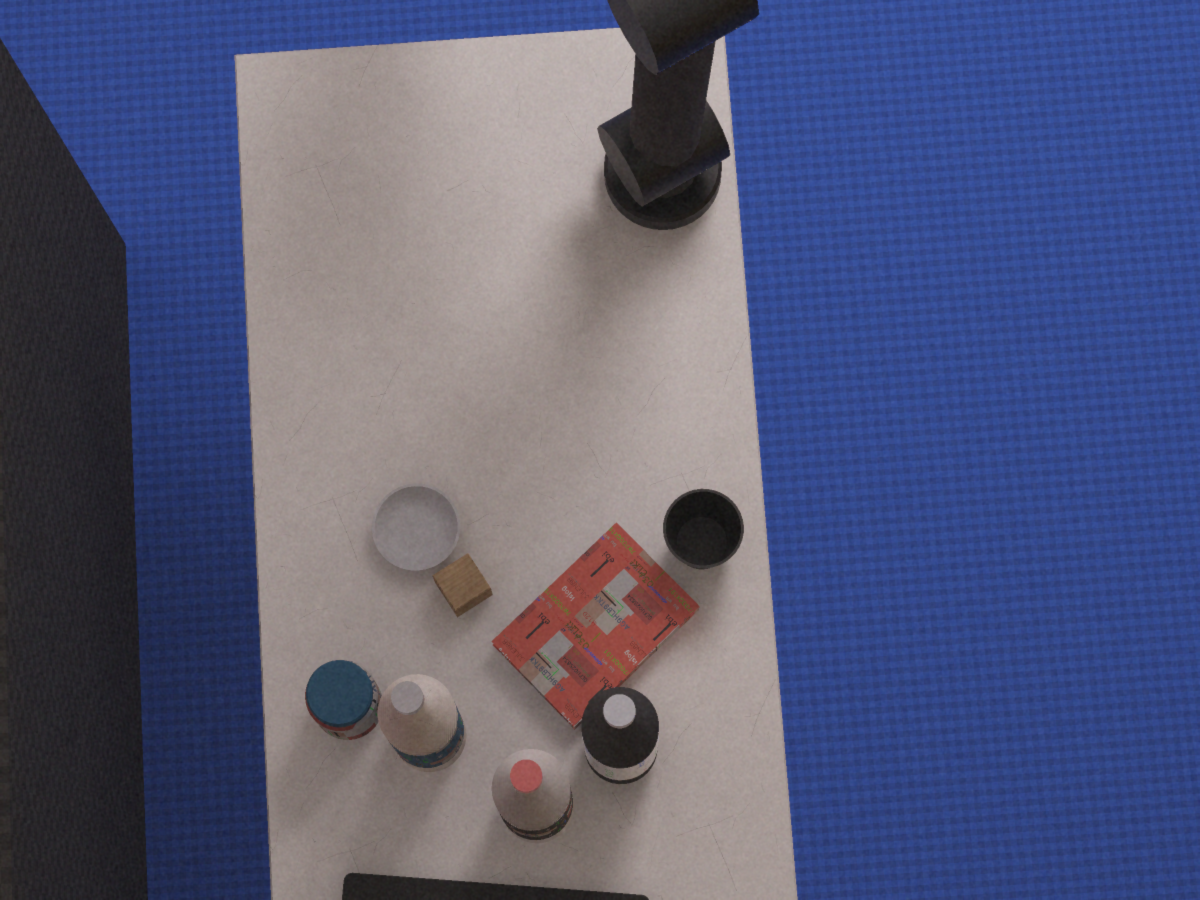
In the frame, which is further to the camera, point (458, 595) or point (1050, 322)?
point (1050, 322)

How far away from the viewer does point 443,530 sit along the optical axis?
2971mm

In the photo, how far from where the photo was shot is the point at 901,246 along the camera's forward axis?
12.331 ft

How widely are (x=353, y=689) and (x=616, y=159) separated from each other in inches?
24.32

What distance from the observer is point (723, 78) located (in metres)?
3.08

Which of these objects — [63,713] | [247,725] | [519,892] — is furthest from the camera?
[247,725]

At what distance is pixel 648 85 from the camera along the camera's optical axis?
267.2 cm

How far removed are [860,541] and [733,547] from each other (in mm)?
788

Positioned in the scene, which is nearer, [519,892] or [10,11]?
[519,892]

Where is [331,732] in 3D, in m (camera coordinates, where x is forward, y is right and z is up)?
(2.874, -0.275, -0.289)

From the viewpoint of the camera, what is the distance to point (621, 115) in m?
2.93

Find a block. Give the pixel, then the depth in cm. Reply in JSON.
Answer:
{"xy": [462, 585], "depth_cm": 291.7}

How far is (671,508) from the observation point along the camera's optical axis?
2.90 metres

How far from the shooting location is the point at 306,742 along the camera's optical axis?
2928 millimetres

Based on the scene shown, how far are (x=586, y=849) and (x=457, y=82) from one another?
2.784 feet

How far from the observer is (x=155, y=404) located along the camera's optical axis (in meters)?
3.72

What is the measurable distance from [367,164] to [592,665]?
608 mm

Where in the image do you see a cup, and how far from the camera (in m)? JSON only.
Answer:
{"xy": [703, 528], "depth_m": 2.968}

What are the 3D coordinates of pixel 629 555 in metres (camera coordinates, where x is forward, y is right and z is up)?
(2.941, 0.031, -0.110)
